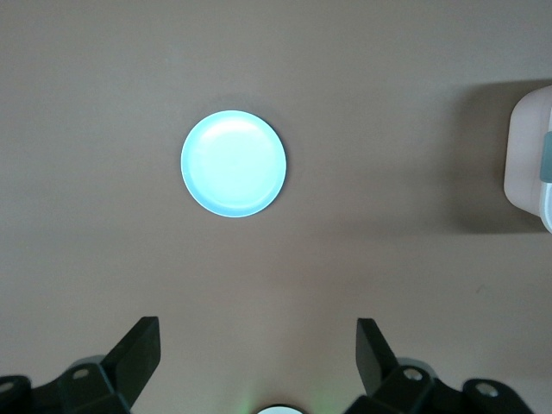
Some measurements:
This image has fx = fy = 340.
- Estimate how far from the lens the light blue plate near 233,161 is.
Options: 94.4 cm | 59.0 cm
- 59.0 cm
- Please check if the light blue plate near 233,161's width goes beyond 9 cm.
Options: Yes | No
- Yes
